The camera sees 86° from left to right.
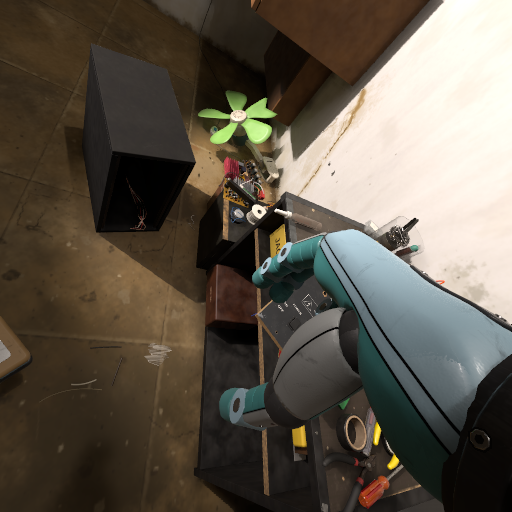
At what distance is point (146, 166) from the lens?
2.934 feet

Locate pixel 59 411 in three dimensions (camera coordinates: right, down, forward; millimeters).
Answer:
(-410, 325, 576)

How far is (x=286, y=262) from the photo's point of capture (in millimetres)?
179

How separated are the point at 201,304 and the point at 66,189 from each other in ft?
1.656

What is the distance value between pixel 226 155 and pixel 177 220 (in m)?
0.452

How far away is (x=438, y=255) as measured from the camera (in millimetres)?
603

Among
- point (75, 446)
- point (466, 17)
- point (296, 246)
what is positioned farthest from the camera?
point (466, 17)

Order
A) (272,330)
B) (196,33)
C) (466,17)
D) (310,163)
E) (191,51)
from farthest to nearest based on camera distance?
1. (196,33)
2. (191,51)
3. (310,163)
4. (466,17)
5. (272,330)

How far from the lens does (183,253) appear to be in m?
0.893

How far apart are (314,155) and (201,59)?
88.9 centimetres

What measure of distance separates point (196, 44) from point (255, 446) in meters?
1.832

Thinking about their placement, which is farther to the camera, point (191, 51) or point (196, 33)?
point (196, 33)

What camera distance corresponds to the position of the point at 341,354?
0.298ft

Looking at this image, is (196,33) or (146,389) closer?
(146,389)

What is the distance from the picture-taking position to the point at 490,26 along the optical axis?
0.621 metres

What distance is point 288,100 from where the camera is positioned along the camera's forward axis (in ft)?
3.997

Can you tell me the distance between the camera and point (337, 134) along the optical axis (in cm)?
100.0

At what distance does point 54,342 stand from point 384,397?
2.460ft

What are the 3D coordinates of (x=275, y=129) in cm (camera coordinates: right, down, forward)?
(10.3, -66.7, 145.3)

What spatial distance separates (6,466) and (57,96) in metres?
1.000

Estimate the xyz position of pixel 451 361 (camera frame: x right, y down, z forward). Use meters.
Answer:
(0.045, 0.024, 0.063)

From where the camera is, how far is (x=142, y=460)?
2.013ft

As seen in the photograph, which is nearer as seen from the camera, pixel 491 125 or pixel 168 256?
pixel 491 125
